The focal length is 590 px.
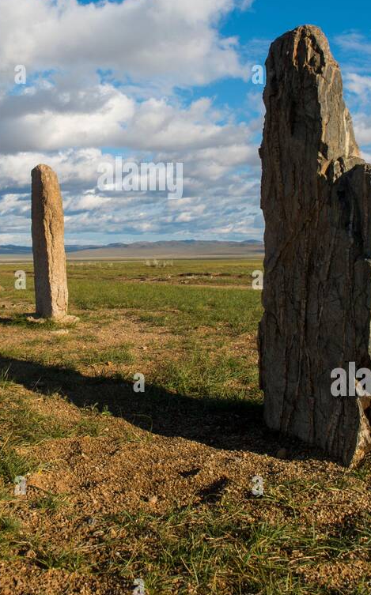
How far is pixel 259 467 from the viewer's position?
5.98m

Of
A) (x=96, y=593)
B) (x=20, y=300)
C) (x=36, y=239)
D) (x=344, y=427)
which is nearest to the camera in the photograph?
(x=96, y=593)

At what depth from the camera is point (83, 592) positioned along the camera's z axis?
4.01m

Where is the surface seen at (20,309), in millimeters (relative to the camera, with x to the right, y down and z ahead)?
(-5233, 368, 18563)

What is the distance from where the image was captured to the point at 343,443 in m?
6.07

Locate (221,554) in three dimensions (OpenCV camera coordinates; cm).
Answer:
(23, 177, 442)

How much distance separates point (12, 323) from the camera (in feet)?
51.3

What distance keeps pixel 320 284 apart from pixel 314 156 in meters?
1.36

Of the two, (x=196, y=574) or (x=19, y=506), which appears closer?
(x=196, y=574)

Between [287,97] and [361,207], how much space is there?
155cm

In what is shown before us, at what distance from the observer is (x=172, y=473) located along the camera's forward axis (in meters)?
5.85

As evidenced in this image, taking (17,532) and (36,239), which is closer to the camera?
(17,532)

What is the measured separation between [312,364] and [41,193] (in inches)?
434

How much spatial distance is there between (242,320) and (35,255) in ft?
19.3

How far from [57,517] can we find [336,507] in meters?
2.27

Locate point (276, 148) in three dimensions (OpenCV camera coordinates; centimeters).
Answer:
(104, -169, 661)

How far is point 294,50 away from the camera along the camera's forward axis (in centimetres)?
634

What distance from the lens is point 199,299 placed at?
2218 centimetres

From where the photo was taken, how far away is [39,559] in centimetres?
437

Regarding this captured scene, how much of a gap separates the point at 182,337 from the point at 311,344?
300 inches

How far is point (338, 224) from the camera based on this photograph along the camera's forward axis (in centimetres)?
607

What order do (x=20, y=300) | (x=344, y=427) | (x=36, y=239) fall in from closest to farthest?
1. (x=344, y=427)
2. (x=36, y=239)
3. (x=20, y=300)

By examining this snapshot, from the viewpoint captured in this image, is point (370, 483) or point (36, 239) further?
point (36, 239)
